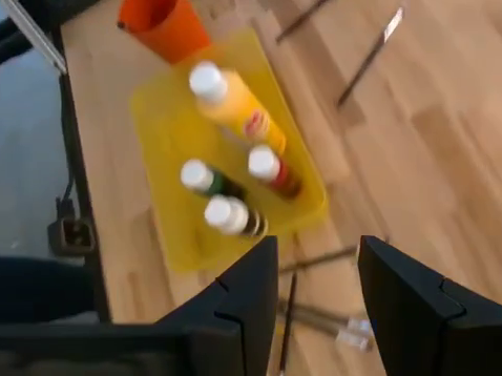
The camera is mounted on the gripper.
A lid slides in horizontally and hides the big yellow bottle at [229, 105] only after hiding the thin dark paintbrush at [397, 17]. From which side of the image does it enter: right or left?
Right
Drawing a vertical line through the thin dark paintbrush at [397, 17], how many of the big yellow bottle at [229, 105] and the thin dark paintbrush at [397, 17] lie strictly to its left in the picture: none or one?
One
